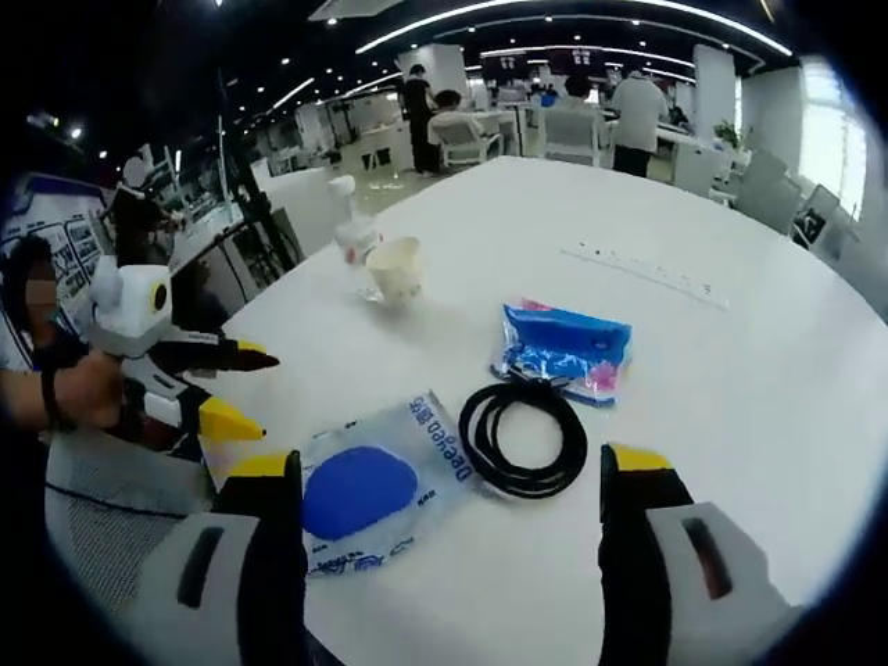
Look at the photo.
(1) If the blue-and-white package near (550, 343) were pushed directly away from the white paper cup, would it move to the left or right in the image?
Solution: right
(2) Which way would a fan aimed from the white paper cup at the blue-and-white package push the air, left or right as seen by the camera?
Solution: right
